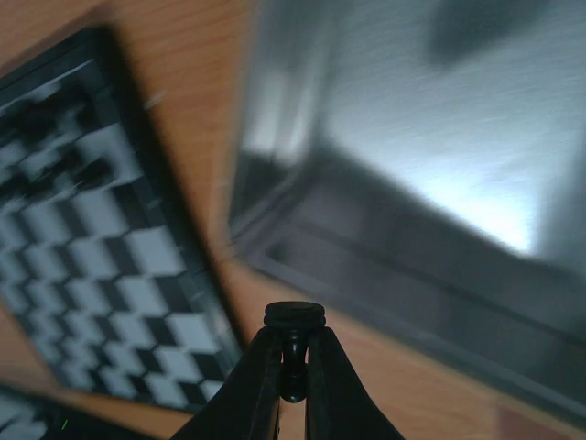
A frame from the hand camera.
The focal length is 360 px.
In this picture, how far from the camera is the surface at 479,47? Tell me briefly. -> Maybe 5.0 inches.
Need the closer of the surface at 552,211 and the surface at 167,328 to the camera. Tell me briefly. -> The surface at 552,211, by the look of it.
I want to know how far the surface at 287,16 is from the camera. Tell me briefly. -> Estimated at 5.8 inches.
Depth to the surface at 577,269, please. Tell me briefly. -> 5.7 inches.
What's the depth of the surface at 424,169 in this frame? Tell me briefly. -> Approximately 6.0 inches.
Compute the depth of the surface at 79,238 in camera coordinates. Tell me briefly. -> Depth: 10.0 inches.
